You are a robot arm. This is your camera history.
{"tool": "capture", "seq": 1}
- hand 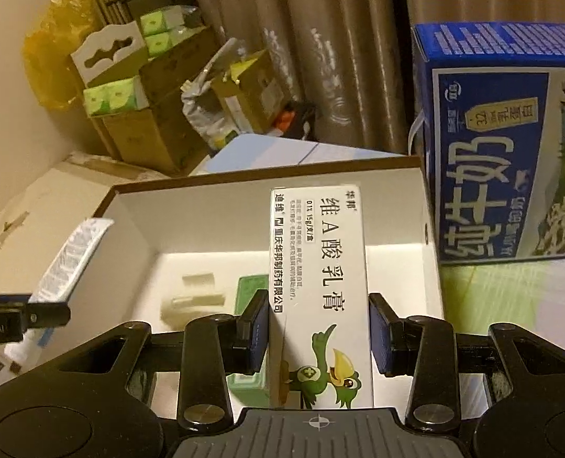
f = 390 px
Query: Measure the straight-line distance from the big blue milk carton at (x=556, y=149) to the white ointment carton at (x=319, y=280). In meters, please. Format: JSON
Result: {"value_m": 0.249}
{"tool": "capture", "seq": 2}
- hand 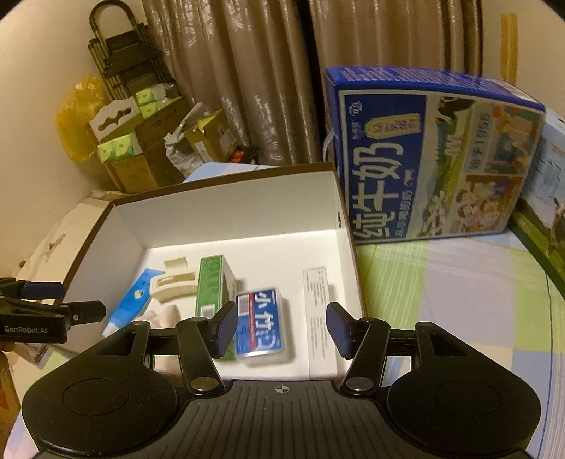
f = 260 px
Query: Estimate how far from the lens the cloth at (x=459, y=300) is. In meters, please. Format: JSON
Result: {"value_m": 0.274}
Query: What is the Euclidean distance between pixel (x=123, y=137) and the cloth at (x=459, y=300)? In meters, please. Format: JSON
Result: {"value_m": 1.168}
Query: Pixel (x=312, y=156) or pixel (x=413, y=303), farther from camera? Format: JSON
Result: {"value": "pixel (x=312, y=156)"}
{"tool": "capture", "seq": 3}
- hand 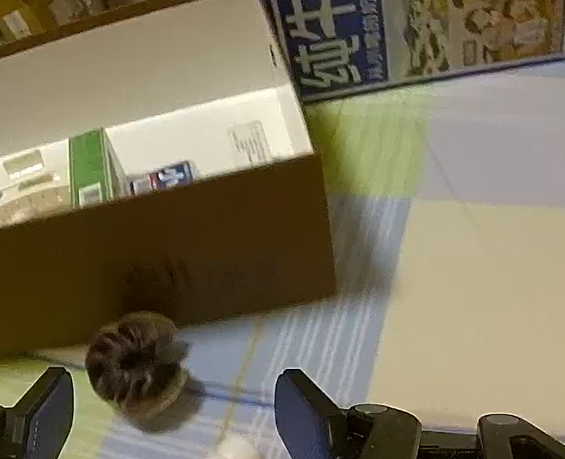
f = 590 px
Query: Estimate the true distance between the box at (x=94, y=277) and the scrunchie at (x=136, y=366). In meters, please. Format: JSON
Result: {"value_m": 0.059}
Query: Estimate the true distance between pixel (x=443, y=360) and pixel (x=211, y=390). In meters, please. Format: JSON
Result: {"value_m": 0.139}
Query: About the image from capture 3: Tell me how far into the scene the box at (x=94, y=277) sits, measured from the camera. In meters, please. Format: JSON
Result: {"value_m": 0.334}
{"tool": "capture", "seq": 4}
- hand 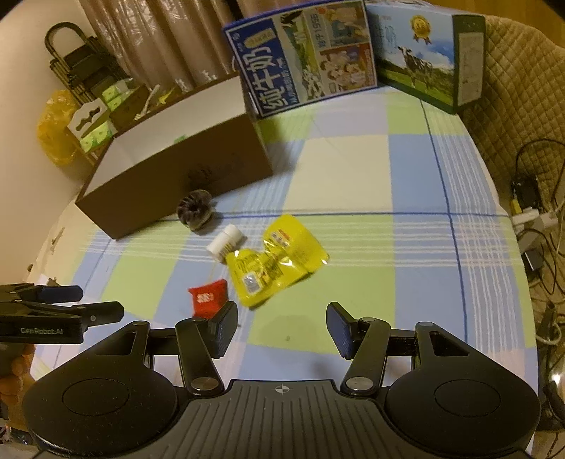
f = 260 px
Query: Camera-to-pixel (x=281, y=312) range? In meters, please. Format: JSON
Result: {"value_m": 0.277}
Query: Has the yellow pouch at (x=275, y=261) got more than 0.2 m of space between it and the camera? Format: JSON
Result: {"value": true}
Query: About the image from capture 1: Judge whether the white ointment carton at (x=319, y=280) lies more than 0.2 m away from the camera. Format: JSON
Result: {"value": false}
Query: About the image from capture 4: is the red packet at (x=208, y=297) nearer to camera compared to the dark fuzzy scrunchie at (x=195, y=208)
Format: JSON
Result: {"value": true}
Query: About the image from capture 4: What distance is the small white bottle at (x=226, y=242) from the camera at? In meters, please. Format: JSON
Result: {"value_m": 0.331}
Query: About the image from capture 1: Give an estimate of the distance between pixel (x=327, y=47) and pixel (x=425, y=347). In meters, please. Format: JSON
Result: {"value_m": 1.607}
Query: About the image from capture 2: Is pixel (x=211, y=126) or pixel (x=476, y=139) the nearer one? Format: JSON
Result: {"value": "pixel (x=476, y=139)"}
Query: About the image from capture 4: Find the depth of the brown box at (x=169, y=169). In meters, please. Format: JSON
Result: {"value_m": 0.359}
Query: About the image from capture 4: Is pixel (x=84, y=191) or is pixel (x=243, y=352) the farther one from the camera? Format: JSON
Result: {"value": "pixel (x=84, y=191)"}
